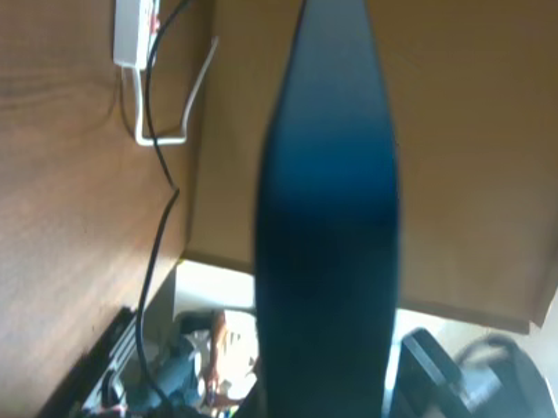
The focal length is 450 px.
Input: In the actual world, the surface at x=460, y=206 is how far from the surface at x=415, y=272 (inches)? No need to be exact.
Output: They're about 7 in apart.
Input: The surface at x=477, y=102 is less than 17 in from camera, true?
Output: no
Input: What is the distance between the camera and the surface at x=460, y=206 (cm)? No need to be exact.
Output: It's roughly 86 cm from the lens.
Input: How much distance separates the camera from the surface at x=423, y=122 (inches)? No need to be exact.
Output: The camera is 32 in from the surface at x=423, y=122.
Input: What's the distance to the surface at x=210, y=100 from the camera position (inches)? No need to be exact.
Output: Estimated at 34 in.
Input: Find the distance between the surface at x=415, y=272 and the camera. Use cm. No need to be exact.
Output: That's 92 cm.
